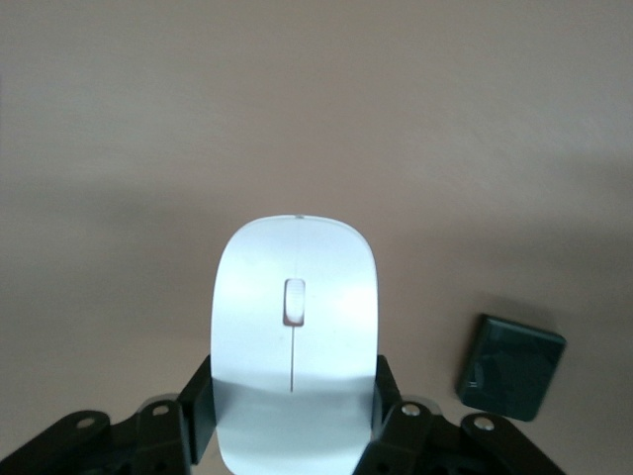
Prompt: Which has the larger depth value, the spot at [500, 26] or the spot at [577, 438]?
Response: spot at [577, 438]

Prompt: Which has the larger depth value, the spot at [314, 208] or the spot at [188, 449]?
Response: spot at [314, 208]

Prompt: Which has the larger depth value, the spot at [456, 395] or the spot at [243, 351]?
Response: spot at [456, 395]

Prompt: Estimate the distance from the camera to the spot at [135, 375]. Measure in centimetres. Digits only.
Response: 36.3

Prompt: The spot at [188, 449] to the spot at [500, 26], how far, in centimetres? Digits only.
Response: 34.7

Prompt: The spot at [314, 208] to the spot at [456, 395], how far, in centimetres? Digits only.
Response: 21.5

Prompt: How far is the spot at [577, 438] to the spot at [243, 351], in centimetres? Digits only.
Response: 38.1

